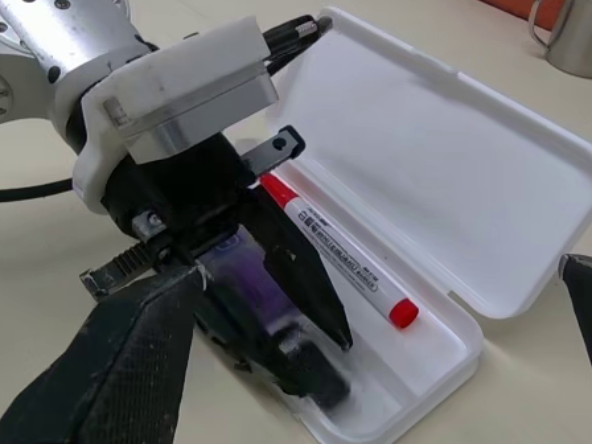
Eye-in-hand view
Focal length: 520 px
Given the red marker seen at x=338, y=258 and the pencil case seen at x=447, y=357, return the one farther from the camera. Reply in plain English. Of the red marker seen at x=338, y=258 and the pencil case seen at x=447, y=357, the more remote from the camera is the red marker.
Given the spot at x=217, y=13 and the spot at x=580, y=200, return the one farther from the camera. Reply in plain English. Of the spot at x=217, y=13 and the spot at x=580, y=200, the more remote from the camera is the spot at x=217, y=13.
Given the spot at x=344, y=196 and the spot at x=282, y=341, return the one farther from the camera. Reply in plain English. Of the spot at x=344, y=196 and the spot at x=282, y=341, the more remote from the camera is the spot at x=344, y=196.
Given the spot at x=375, y=287 and the spot at x=148, y=78, return the one farther from the camera. Reply in plain English. Of the spot at x=375, y=287 and the spot at x=148, y=78, the more remote from the camera is the spot at x=375, y=287.
How far into the scene is the spot at x=471, y=403, counting from the camera? No need to be exact. Reply in plain English. From the viewpoint of this photo, the spot at x=471, y=403 is 22 centimeters away.
Distance of the red marker seen at x=338, y=258 relative to the pencil case seen at x=447, y=357? No need to be exact. Reply in plain English. The distance of the pencil case seen at x=447, y=357 from the red marker seen at x=338, y=258 is about 7 centimeters.
need distance the spot at x=282, y=341 to the spot at x=217, y=13
No need to be exact. Reply in plain English. In the real scene, the spot at x=282, y=341 and the spot at x=217, y=13 are separated by 40 centimeters, point to point.
Let me check the distance from the spot at x=344, y=196 to the spot at x=471, y=403. No need to be exact. Reply in plain English. distance from the spot at x=344, y=196 to the spot at x=471, y=403 is roughly 13 centimeters
